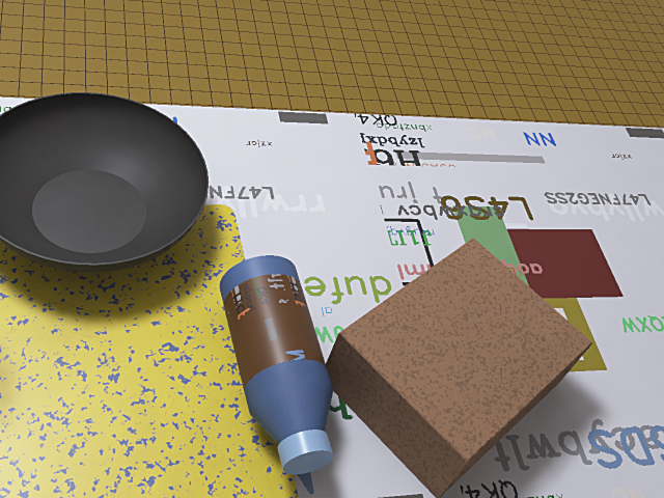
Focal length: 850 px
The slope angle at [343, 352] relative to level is 90°.
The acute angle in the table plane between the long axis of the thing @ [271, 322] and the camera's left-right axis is 74°.
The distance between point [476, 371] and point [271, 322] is 12.9 cm.
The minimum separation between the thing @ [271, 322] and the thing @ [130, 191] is 3.7 cm.
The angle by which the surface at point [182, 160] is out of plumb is 39°.
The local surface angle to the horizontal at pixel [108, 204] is 0°.
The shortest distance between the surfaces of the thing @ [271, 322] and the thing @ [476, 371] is 0.6 cm.
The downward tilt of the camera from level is 49°.
